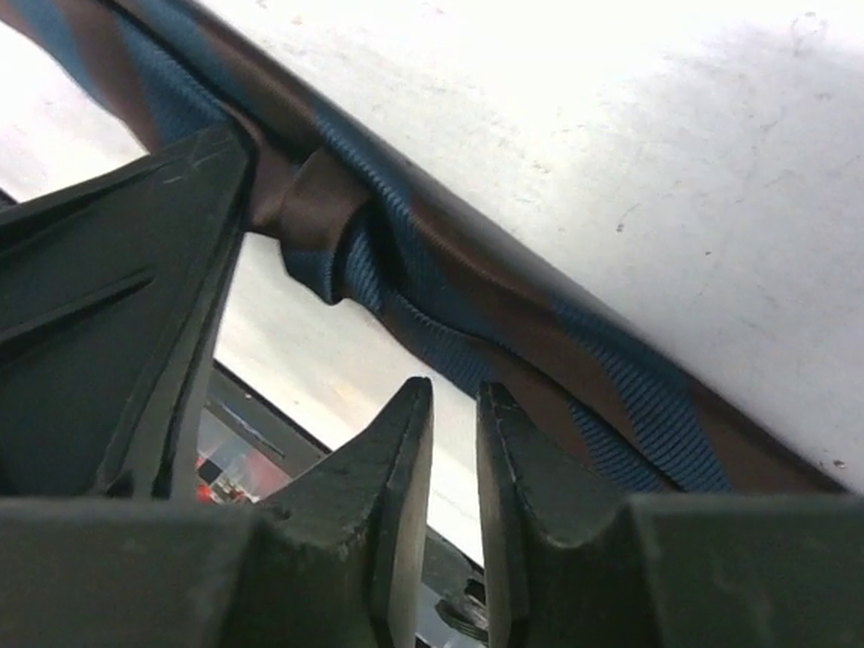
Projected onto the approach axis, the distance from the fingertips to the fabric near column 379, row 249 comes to 0.018 m.
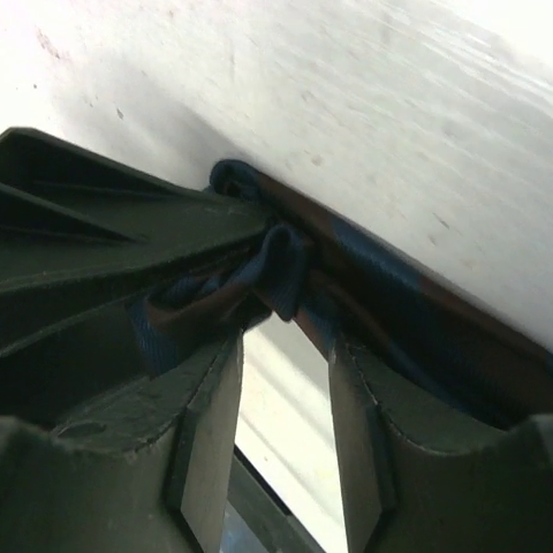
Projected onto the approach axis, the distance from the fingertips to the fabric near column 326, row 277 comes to 0.009 m.
